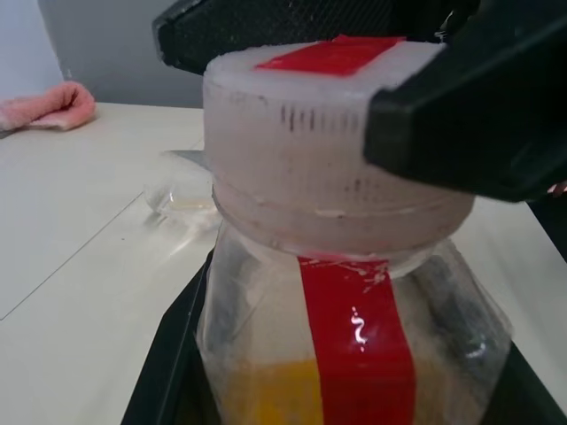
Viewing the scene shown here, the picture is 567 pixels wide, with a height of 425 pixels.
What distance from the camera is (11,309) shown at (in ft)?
0.795

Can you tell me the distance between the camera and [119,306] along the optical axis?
0.812 ft

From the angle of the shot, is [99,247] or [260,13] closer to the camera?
[260,13]

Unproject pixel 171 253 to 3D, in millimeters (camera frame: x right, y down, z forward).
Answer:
(-95, 32, 295)

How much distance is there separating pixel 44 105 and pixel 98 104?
15.0cm

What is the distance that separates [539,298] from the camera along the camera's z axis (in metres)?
0.258

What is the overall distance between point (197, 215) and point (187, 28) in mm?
278

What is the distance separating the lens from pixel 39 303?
24.8 centimetres

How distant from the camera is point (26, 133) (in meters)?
0.546

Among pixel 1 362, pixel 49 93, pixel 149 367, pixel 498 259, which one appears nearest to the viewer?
pixel 149 367

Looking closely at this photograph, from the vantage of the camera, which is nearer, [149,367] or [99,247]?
[149,367]

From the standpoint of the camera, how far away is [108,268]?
0.280 metres

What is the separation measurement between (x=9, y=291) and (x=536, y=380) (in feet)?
1.038

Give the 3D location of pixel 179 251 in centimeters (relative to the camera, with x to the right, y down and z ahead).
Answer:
(-8.9, 3.1, 29.6)

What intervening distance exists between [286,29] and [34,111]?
24.70 inches

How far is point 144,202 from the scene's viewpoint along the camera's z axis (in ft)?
1.175

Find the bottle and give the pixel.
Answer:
[354,337]

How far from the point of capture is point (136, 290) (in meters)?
0.260
